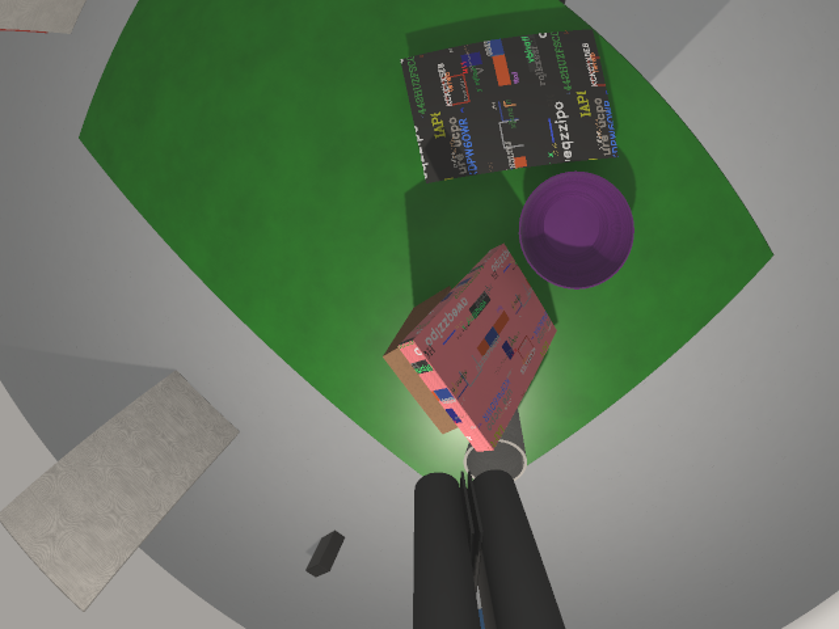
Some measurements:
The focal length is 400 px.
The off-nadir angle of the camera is 24°.
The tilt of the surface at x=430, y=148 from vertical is 90°.
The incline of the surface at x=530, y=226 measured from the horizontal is 53°.
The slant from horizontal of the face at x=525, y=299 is 64°.
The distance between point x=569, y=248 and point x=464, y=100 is 18.4cm.
